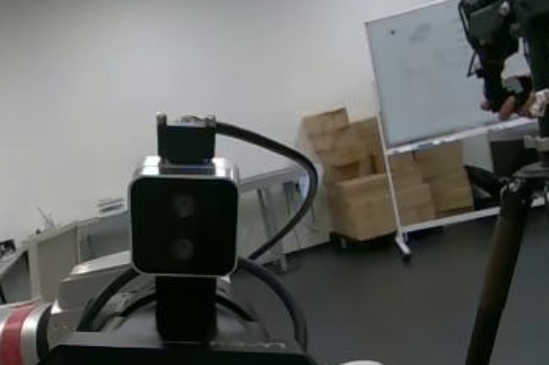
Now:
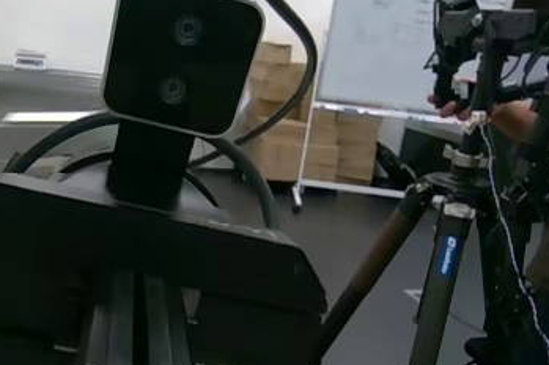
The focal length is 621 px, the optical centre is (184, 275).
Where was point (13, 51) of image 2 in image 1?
[95, 204]
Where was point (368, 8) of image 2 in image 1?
[407, 47]
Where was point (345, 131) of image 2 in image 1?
[428, 167]
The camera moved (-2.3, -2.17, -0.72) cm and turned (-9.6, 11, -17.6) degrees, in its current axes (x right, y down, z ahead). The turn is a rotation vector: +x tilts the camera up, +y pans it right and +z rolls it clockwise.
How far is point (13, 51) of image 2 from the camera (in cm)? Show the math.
Same point in image 1: (95, 204)
Lens distortion: small
Without the rotation = (95, 204) rotated by (9.6, -11, 17.6) degrees = (9, 46)
Shift in y = 46 - 51 = -5 px, too small to triangulate
Estimated depth ~ 433.4 cm
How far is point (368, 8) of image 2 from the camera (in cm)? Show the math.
Same point in image 1: (407, 47)
Lens distortion: small
Without the rotation = (407, 47) rotated by (9.6, -11, 17.6) degrees = (365, 3)
Shift in y = 3 - 8 = -5 px, too small to triangulate
Estimated depth ~ 406.5 cm
